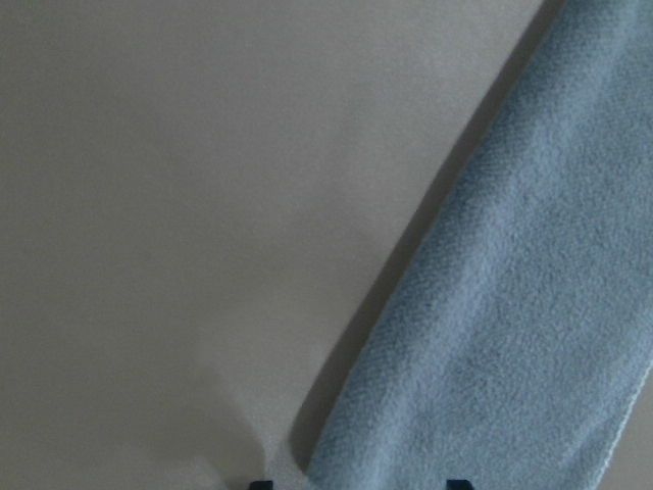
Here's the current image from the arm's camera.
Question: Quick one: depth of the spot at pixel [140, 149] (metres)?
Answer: I'd estimate 0.132 metres.

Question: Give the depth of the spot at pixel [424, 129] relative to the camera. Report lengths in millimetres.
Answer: It's about 158 millimetres away.

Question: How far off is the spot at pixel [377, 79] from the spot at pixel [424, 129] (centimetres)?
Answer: Straight line: 2.3 centimetres.

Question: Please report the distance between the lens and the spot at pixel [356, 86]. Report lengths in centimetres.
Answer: The spot at pixel [356, 86] sits about 14.8 centimetres away.

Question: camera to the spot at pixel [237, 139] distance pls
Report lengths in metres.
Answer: 0.139 metres or so.

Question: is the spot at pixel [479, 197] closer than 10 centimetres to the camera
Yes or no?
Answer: No.

